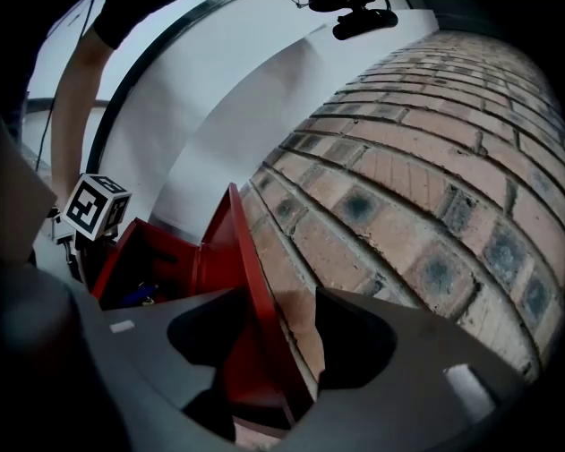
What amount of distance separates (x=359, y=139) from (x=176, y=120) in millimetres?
410

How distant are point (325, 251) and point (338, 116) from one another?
270 millimetres

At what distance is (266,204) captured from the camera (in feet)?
0.802

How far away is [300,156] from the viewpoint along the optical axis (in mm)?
240

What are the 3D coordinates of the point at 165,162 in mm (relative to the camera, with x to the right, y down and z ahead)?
(-315, -170, 275)

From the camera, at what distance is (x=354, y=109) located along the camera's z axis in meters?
0.200

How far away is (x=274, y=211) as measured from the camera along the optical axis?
22.2 centimetres

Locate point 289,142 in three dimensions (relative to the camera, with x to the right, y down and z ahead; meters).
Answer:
(0.017, -0.197, 0.291)

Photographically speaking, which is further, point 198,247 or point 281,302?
point 198,247

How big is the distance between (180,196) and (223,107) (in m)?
0.246

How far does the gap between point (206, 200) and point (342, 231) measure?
0.340 metres

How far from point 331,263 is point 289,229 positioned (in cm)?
7.5

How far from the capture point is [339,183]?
161 millimetres

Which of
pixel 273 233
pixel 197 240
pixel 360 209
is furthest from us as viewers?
pixel 197 240

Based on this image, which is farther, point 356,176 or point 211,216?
point 211,216

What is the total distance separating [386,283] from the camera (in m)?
0.092

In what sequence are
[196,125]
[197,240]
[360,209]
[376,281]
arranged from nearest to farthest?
1. [376,281]
2. [360,209]
3. [196,125]
4. [197,240]

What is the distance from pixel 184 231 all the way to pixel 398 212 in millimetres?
469

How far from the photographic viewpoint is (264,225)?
0.736 feet

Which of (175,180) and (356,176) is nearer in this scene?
(356,176)

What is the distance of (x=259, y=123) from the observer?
0.279 m

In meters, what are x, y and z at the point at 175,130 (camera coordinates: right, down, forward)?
(-0.272, -0.242, 0.245)

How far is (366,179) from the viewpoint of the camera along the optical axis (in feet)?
0.455
